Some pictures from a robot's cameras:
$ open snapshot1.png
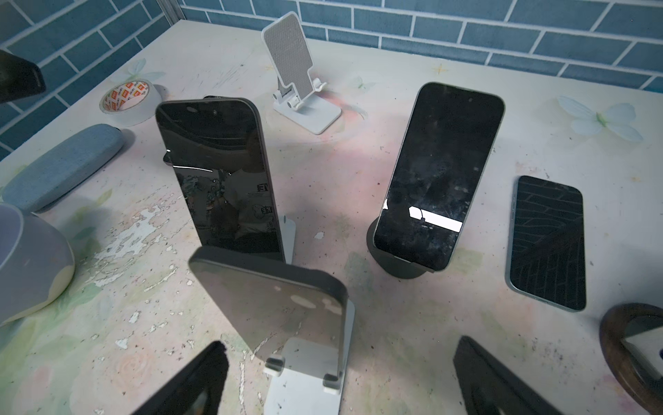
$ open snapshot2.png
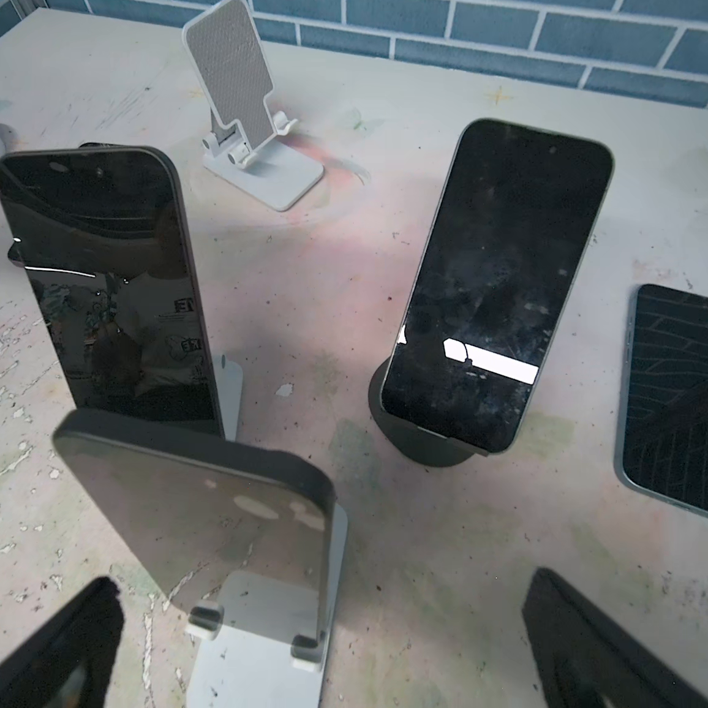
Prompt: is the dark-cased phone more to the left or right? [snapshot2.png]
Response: right

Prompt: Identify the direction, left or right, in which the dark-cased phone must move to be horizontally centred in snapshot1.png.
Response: left

